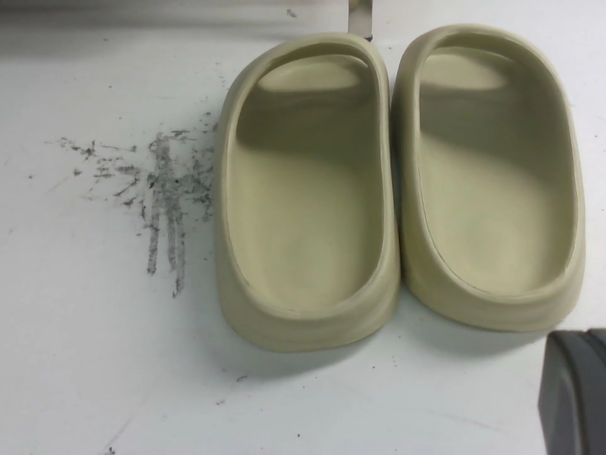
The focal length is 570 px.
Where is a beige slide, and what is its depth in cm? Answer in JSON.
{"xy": [492, 193], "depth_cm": 31.0}
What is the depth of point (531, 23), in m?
0.524
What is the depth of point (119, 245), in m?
0.315
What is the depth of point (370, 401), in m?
0.245
